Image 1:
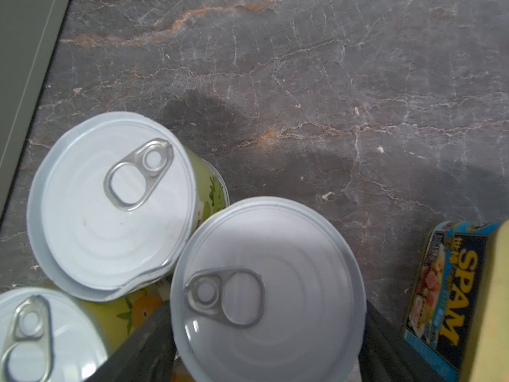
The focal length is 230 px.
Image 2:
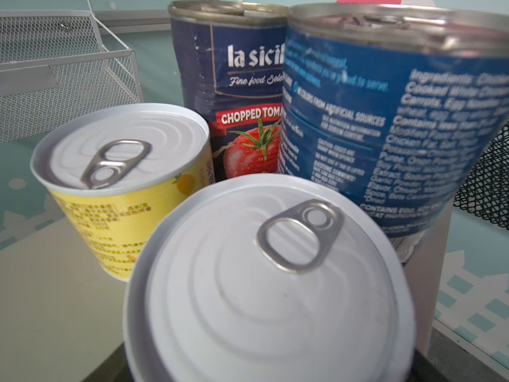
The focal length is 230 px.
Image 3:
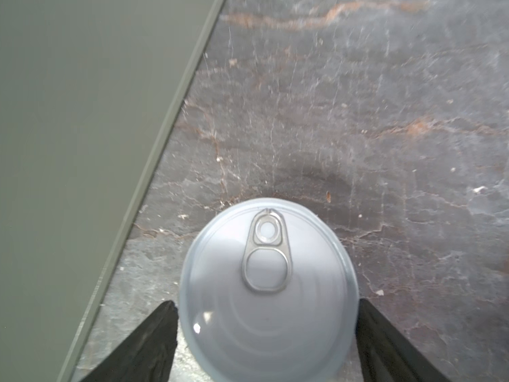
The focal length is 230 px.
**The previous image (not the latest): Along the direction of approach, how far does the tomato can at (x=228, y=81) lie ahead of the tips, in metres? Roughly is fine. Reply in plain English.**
Around 0.06 m to go.

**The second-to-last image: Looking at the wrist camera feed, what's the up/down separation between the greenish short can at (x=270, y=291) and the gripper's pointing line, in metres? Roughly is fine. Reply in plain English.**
A correction of 0.04 m up.

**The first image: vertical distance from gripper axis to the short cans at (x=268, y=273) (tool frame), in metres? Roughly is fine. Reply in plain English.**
Offset is 0.03 m up.

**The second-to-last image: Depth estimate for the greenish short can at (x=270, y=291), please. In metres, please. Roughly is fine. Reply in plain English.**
The camera is 0.06 m from the greenish short can at (x=270, y=291).

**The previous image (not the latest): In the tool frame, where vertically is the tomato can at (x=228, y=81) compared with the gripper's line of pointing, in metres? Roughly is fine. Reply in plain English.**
Jog 0.08 m up.

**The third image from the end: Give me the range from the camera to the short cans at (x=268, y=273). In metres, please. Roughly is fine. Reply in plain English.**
The camera is 0.08 m from the short cans at (x=268, y=273).

